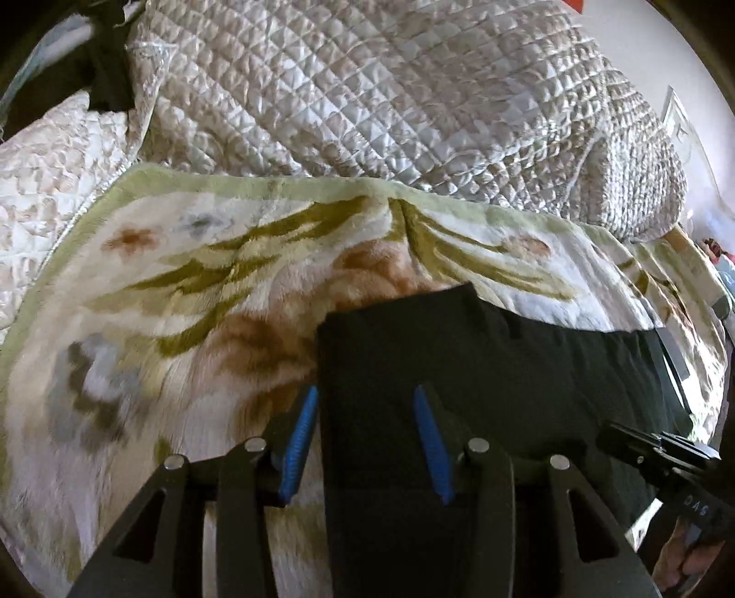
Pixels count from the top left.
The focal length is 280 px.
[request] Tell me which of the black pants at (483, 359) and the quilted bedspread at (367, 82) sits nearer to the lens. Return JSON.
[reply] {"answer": "black pants"}
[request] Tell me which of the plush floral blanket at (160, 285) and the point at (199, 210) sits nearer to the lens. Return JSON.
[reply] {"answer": "plush floral blanket at (160, 285)"}
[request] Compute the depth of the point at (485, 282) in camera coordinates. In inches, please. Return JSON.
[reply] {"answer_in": 10.2}
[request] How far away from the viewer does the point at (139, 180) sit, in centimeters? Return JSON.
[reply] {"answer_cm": 25.7}
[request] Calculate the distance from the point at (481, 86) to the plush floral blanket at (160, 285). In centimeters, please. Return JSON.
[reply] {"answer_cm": 48.4}
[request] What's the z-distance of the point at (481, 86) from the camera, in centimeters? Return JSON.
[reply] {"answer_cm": 29.5}
